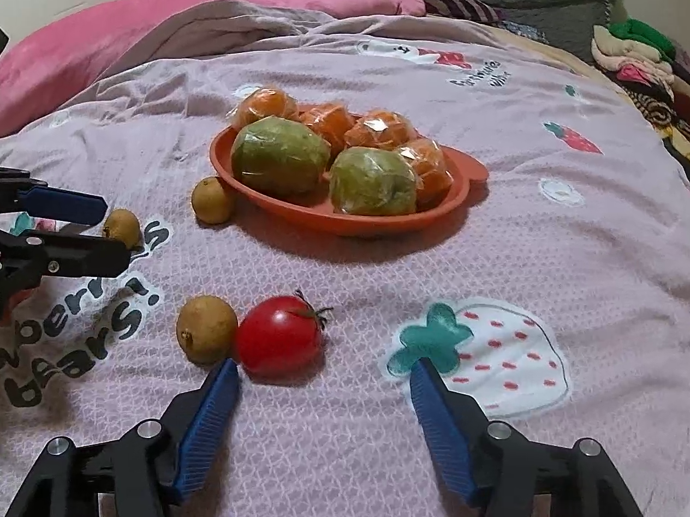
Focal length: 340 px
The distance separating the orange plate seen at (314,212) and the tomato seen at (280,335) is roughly 5.2 centimeters.
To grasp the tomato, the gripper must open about 3.4 centimeters.
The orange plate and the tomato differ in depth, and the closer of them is the tomato.
